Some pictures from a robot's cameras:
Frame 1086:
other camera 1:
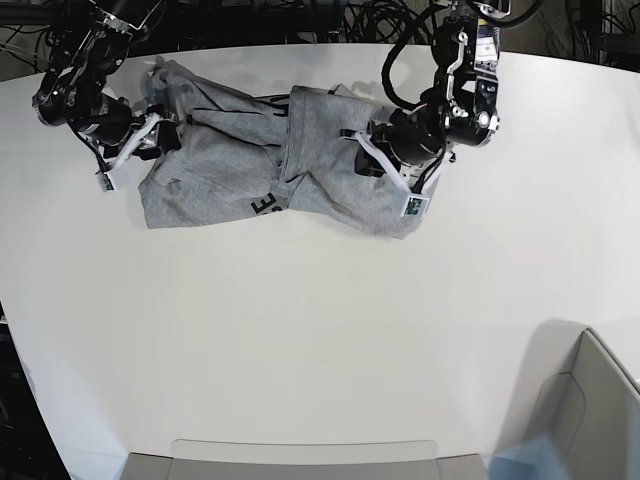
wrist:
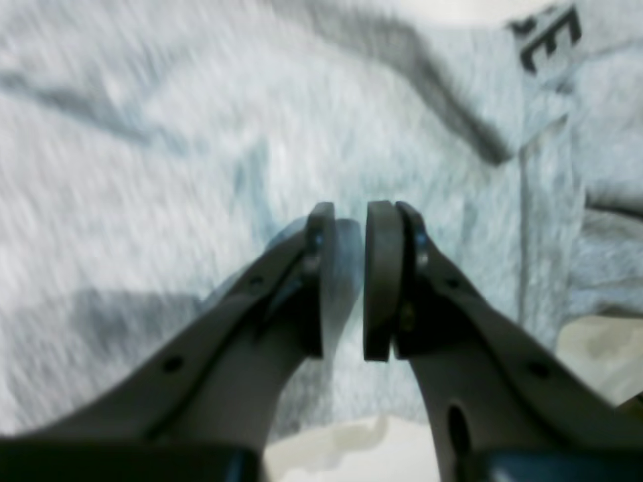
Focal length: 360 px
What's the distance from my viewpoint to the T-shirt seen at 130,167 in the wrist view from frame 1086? About 5.8 in.
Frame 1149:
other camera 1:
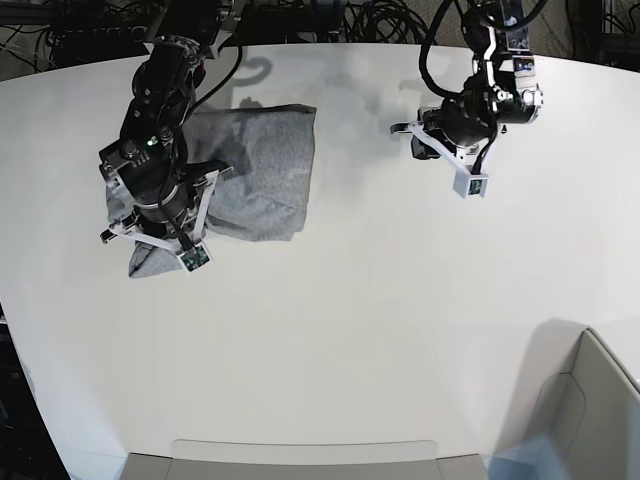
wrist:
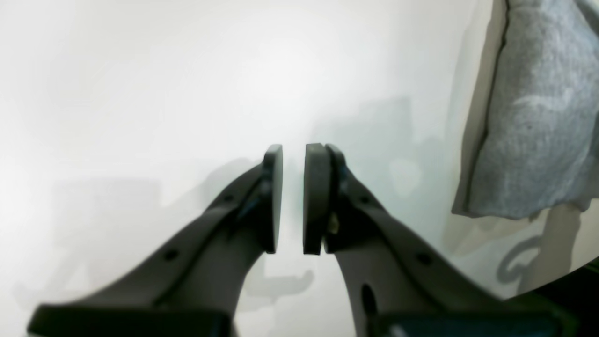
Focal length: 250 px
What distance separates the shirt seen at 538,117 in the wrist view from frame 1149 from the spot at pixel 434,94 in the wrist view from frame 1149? About 3.1 in.
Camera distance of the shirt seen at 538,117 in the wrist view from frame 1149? About 7.5 in.
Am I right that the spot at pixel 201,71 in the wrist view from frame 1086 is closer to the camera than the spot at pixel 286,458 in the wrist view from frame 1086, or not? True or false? True.
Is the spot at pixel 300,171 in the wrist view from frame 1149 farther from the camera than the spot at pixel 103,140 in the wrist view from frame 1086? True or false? True.
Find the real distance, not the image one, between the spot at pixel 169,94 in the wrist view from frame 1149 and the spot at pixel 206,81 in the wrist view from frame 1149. About 0.9 in.
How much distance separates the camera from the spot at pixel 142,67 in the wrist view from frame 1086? About 5.8 in.
